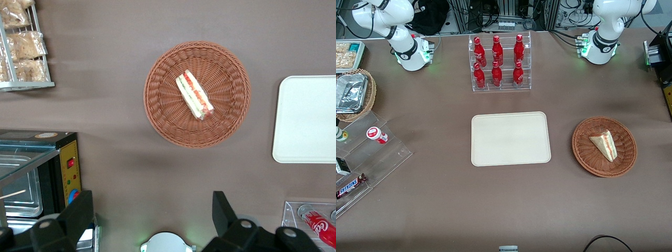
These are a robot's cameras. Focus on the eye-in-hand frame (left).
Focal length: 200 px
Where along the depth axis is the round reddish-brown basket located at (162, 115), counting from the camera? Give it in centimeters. 62.0 centimeters
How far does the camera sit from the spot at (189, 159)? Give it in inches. 26.1 inches
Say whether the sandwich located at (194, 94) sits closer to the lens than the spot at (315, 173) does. yes
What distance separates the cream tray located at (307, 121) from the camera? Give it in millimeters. 612 millimeters
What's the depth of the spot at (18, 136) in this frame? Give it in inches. 23.5 inches
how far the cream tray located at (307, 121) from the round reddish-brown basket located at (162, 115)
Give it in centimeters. 43.7 centimeters
